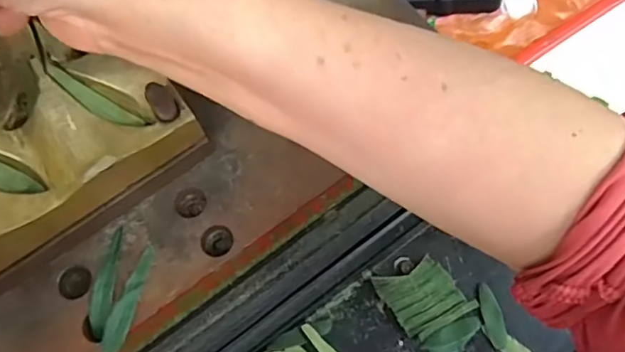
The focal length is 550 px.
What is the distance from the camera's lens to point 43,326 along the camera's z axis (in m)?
0.33

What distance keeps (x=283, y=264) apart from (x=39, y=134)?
18.1 centimetres

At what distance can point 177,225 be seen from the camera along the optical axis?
349 millimetres

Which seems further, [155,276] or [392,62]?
[155,276]

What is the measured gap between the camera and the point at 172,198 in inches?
13.99

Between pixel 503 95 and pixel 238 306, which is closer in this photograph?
pixel 503 95

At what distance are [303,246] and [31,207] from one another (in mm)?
179

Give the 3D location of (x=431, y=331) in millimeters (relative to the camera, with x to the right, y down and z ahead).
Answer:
(97, 126, 440)

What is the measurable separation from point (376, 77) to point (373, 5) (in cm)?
22.7

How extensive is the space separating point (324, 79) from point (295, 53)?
0.045 ft

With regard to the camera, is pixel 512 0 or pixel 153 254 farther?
pixel 512 0

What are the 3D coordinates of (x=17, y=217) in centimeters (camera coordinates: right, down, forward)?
(-15.8, 2.2, 29.7)

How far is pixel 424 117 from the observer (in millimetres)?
196

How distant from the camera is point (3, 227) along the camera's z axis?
0.29 meters

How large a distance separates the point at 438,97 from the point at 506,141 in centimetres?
2.9

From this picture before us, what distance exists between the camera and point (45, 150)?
12.01 inches

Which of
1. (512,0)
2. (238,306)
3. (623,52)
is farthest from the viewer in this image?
(623,52)

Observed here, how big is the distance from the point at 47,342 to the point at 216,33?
0.782ft

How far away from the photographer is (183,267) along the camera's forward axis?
34.0 centimetres

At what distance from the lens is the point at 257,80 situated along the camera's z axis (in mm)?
202

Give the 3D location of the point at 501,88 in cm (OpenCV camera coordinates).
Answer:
(6.7, -3.1, 19.4)

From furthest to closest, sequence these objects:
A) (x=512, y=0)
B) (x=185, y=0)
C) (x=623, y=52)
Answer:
(x=623, y=52)
(x=512, y=0)
(x=185, y=0)

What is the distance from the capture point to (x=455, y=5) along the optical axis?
0.51m
